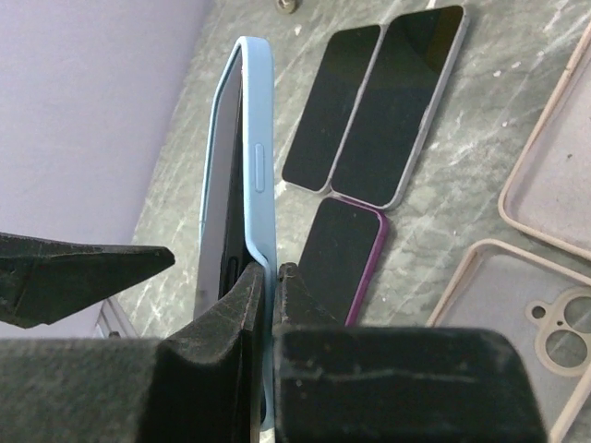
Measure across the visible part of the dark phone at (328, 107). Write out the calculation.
Real size ≈ 14.4 cm
Edge pixels: (301, 186), (357, 28)
Apparent size = √((357 − 301)² + (186 − 28)²) = 168 px
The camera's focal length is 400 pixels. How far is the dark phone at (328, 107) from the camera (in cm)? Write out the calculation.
Distance = focal length × real size ÷ apparent size = 400 × 14.4 ÷ 168 = 34.3 cm
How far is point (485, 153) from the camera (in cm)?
23.7
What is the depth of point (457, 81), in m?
0.264
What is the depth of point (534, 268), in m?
0.199
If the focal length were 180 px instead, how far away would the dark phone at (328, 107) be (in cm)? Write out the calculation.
Distance = focal length × real size ÷ apparent size = 180 × 14.4 ÷ 168 = 15.4 cm
